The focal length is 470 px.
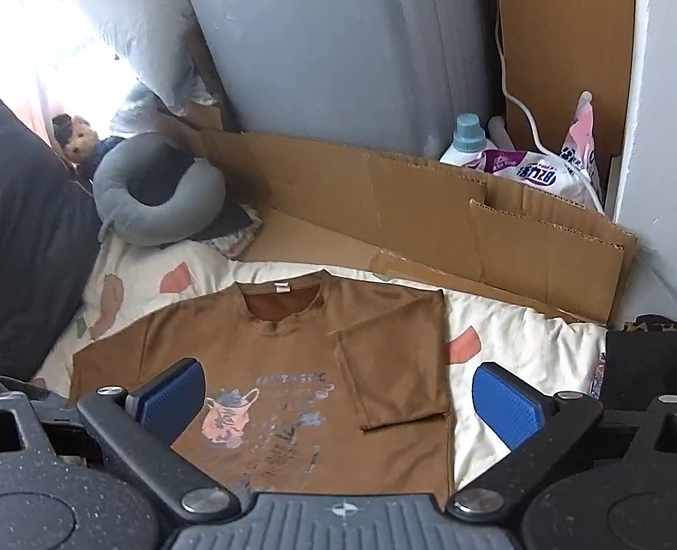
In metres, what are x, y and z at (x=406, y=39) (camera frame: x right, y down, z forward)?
(0.097, -0.341, 0.610)

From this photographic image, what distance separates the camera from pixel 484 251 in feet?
2.306

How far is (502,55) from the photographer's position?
2.525 ft

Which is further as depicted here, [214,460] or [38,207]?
[38,207]

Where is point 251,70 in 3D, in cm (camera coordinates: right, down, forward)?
(-16.1, -37.4, 78.7)

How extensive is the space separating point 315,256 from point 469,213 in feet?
1.146

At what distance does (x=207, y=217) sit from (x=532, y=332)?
0.659 m

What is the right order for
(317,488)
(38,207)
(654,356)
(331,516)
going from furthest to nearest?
(38,207)
(317,488)
(654,356)
(331,516)

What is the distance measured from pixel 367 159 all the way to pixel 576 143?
355 millimetres

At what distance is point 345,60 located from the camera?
0.670 metres

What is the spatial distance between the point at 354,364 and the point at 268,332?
0.553ft

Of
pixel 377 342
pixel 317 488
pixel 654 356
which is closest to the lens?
pixel 654 356

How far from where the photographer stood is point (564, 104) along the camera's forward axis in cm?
75.7

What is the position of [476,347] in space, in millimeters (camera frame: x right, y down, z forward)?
(211, 113, 690)

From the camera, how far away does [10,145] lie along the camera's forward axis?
76.1 centimetres

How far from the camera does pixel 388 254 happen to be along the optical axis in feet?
2.898

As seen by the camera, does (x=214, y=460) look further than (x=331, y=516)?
Yes

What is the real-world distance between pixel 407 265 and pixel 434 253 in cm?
6.7

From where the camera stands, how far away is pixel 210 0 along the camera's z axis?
70.6cm

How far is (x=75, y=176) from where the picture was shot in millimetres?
926

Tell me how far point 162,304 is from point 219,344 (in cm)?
15.8

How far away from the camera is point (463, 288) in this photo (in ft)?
2.568

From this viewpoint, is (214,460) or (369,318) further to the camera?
(369,318)
